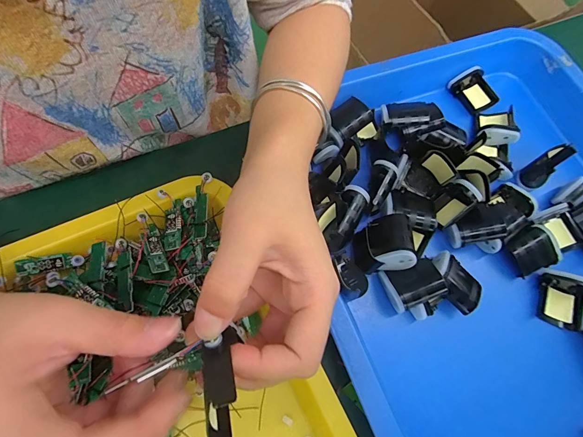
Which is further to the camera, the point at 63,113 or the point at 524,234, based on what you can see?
the point at 524,234

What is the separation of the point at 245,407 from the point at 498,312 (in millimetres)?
223

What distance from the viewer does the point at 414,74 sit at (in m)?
0.33

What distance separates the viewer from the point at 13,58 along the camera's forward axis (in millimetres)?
188

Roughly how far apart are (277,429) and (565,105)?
0.41m

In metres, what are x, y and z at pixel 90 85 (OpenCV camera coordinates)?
(-0.131, -0.086, 0.221)

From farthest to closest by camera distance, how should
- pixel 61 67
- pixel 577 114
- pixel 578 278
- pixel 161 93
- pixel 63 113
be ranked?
pixel 577 114 > pixel 578 278 > pixel 161 93 > pixel 63 113 > pixel 61 67

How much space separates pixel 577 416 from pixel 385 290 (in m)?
0.17

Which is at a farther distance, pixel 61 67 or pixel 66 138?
pixel 66 138

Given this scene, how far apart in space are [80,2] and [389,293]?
276 millimetres

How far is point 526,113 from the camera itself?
37.7cm

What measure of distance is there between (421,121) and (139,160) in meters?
0.26

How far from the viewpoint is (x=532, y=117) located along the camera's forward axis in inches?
14.74

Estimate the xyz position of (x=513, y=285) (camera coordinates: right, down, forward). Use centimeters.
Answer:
(19.5, 5.9, 30.0)

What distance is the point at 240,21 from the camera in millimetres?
253

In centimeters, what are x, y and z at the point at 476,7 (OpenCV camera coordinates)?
(56.1, -64.0, 103.5)

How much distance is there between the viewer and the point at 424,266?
10.69 inches

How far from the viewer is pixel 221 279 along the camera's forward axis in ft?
0.46

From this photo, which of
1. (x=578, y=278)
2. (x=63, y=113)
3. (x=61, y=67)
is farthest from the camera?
(x=578, y=278)

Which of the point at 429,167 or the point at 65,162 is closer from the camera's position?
the point at 65,162

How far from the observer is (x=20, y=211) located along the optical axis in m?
0.28

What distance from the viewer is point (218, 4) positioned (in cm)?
25.2

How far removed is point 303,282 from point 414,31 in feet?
2.12
